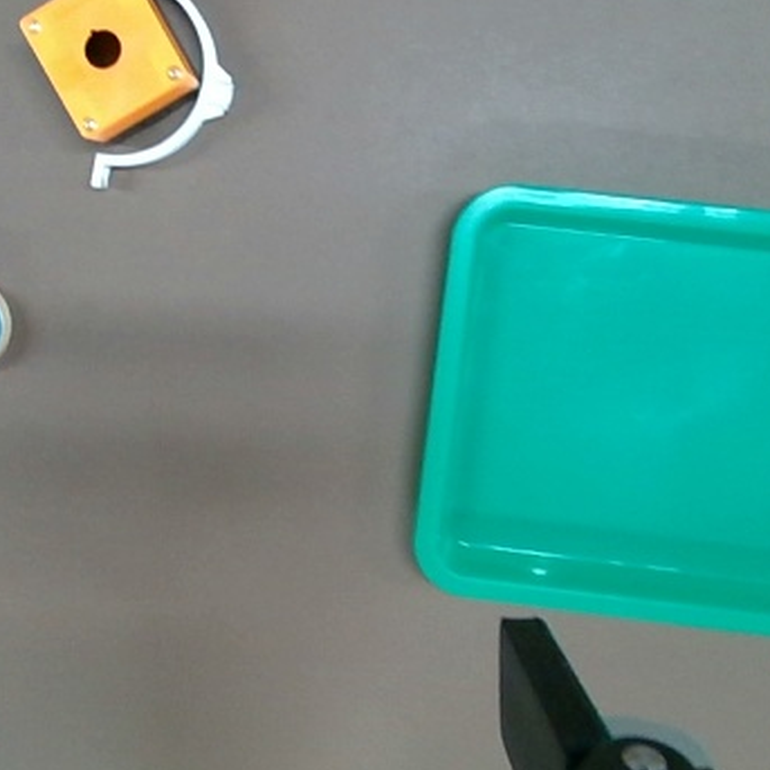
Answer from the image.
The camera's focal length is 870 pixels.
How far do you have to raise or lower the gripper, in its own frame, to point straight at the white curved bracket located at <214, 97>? I'd say 154 millimetres up.
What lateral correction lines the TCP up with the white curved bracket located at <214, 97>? Roughly 40 millimetres to the left.
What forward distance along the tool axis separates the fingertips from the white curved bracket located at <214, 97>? Approximately 399 millimetres.
